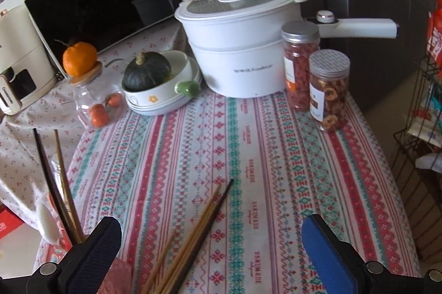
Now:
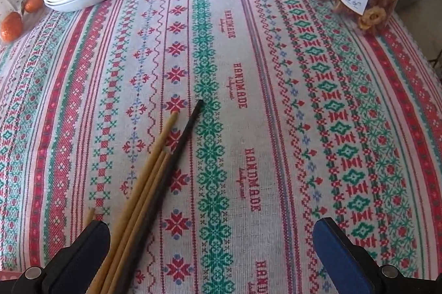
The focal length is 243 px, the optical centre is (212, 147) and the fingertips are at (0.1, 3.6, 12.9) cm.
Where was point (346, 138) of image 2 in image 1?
[304, 194]
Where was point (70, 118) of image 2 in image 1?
[158, 185]
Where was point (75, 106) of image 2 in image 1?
[162, 179]
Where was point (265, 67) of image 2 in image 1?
[265, 160]
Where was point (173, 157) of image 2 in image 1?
[217, 206]
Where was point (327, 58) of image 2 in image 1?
[300, 152]
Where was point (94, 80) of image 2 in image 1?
[172, 165]
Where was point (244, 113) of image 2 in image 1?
[253, 185]
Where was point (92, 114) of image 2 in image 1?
[173, 184]
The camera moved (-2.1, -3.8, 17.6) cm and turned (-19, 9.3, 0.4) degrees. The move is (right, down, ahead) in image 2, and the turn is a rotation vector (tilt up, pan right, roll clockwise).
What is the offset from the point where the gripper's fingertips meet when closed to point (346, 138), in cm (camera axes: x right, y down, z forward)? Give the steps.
Same point in image 1: (304, 194)
Lens distortion: noticeable, but triangulation still works here
Corrected for the turn = (304, 194) rotated by (19, -9.3, -0.4) degrees = (260, 112)
Parallax in x = 260 - 346 = -86 px
Pixels from centre = 260 - 212 = 48 px
Depth = (focal length * move right - pixels from centre * move ahead) / parallax = (243 * (-2.1) - 48 * 17.6) / (-86) = (-510.3 - 844.8) / (-86) = -1355.1 / (-86) = 15.8 cm
Right of the camera: about 9.8 cm
Down from the camera: about -0.6 cm
From the fingertips = (right, down, depth) - fingertips = (9.8, -0.6, 15.8) - (0.1, 3.6, 12.9) = (9.7, -4.2, 2.9) cm
Between the fingers? no
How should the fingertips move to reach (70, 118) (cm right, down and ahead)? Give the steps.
Same point in image 1: (158, 185)
Lens distortion: too large to triangulate
Depth by eye: about 18.9 cm
Right of the camera: about -12.8 cm
Down from the camera: about -2.6 cm
From the fingertips = (right, down, depth) - fingertips = (-12.8, -2.6, 18.9) - (0.1, 3.6, 12.9) = (-12.9, -6.2, 6.0) cm
Between the fingers? no
